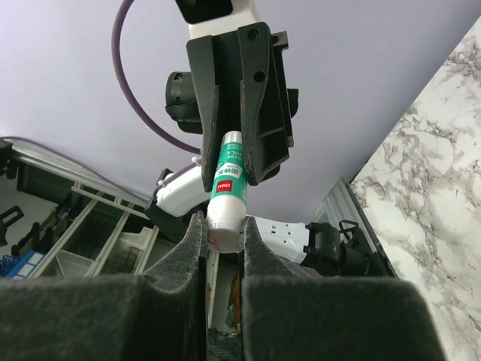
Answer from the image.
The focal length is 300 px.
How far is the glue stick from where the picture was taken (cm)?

13.9 centimetres

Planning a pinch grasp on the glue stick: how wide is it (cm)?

1.8 centimetres

